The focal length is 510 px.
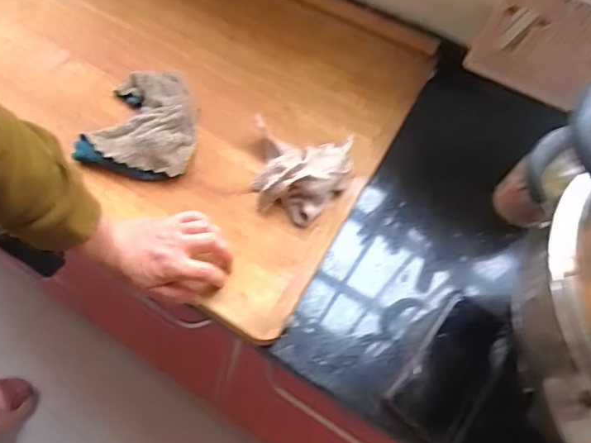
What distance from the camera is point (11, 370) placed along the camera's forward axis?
1.187 meters

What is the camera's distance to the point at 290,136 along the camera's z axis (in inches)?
27.41

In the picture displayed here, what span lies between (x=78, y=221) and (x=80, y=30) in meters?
0.387

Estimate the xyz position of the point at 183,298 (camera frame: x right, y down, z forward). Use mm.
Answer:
(-121, 82, 540)

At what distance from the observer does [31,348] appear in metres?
1.198

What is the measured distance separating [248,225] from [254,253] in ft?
0.116

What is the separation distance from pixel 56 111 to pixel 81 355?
745 mm

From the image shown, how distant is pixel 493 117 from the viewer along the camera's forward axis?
0.734 meters

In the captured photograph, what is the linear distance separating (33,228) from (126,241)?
0.362ft

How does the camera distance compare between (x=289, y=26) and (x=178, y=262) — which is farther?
(x=289, y=26)

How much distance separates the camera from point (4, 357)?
47.14 inches

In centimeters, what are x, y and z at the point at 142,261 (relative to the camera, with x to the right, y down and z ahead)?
(-16.1, 4.1, 52.1)

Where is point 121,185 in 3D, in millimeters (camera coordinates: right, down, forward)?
(-212, -44, 597)

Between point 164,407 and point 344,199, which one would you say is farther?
point 164,407

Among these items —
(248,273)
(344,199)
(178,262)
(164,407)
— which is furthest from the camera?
(164,407)

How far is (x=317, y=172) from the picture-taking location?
59.2 cm

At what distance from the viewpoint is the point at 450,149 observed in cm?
75.2

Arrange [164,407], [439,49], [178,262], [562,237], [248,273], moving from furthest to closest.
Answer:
[164,407]
[439,49]
[248,273]
[178,262]
[562,237]

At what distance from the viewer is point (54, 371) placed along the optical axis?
118.3 centimetres

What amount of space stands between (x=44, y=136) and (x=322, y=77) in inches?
16.12

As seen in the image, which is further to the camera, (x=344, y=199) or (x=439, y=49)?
(x=439, y=49)

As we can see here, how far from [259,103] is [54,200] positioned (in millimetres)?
331

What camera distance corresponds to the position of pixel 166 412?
1178 millimetres
